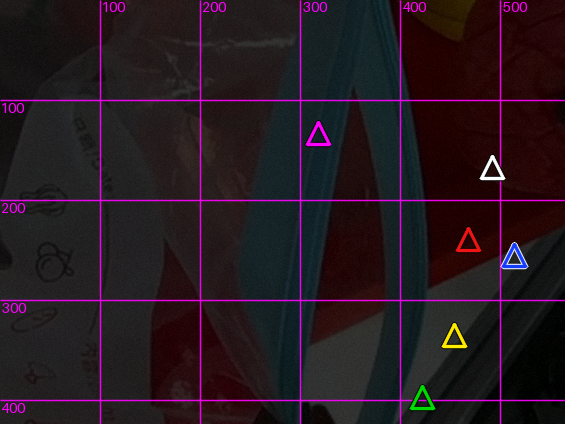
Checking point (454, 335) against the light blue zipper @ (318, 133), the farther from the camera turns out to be point (454, 335).
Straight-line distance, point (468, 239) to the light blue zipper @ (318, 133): 26.4 cm.
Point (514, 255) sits 52.3 cm from the camera.
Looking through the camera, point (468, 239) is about 37.4 cm away.
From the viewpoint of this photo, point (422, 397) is 47.6 cm away.
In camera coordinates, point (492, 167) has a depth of 21.7 cm.
